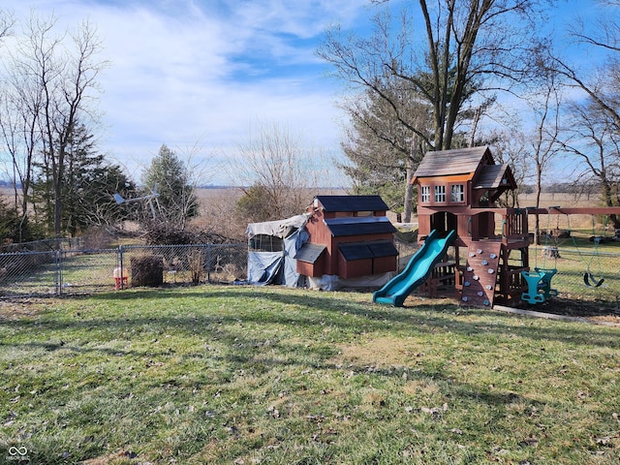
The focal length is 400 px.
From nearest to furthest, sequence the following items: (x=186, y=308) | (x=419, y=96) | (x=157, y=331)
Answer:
(x=157, y=331) → (x=186, y=308) → (x=419, y=96)

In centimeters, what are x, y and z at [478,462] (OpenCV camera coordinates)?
(137, 188, 326)

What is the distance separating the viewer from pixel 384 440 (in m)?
3.62

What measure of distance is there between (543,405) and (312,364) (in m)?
2.74

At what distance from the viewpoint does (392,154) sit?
26.8m

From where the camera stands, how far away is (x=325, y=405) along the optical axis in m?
4.30

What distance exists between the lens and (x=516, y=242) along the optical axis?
9.66 meters

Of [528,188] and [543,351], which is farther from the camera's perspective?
[528,188]

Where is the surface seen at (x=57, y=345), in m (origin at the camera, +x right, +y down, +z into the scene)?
(-4.04, 1.81, 6.40)

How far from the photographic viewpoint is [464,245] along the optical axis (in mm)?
10141

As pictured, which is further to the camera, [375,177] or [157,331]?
[375,177]

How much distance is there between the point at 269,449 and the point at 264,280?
10574 millimetres

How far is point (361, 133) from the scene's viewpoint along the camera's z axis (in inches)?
1093

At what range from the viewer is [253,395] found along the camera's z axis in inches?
179

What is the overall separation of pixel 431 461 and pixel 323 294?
25.8 feet

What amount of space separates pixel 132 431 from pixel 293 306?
544cm

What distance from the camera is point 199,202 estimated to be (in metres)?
25.1

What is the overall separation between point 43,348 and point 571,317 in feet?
32.0

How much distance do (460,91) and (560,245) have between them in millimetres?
13469

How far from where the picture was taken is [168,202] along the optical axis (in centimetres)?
2744

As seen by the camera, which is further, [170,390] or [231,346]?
[231,346]

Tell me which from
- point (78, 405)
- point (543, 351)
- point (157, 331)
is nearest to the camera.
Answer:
point (78, 405)

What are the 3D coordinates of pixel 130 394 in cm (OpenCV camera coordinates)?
(-205, 185, 457)
